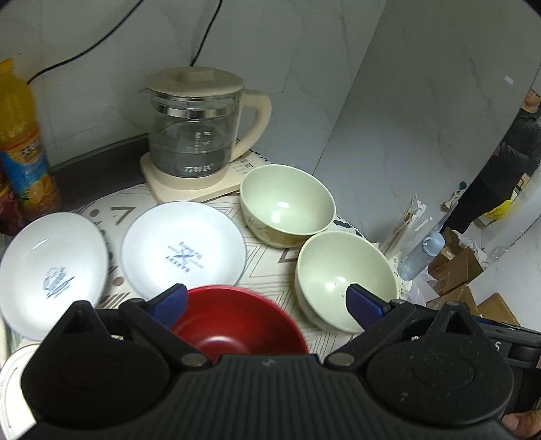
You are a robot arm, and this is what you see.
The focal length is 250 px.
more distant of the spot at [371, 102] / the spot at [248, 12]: The spot at [371, 102].
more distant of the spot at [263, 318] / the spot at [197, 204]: The spot at [197, 204].
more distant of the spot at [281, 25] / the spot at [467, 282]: The spot at [467, 282].
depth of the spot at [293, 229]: 42.9 centimetres.
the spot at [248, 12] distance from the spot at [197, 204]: 41.0 centimetres.
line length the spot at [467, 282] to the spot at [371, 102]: 80.5 centimetres.
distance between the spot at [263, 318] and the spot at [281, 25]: 59.8 centimetres.
